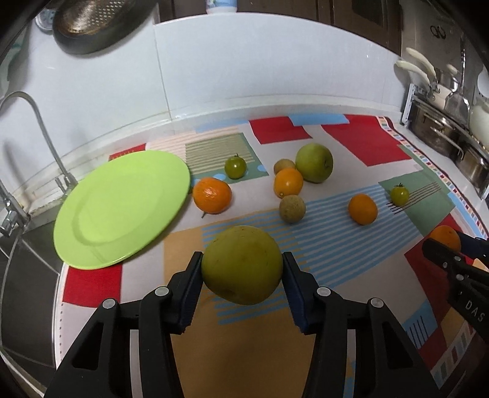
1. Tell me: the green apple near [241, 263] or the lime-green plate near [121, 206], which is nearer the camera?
green apple
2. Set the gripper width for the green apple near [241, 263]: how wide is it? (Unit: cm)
5
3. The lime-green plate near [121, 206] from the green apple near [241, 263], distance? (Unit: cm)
20
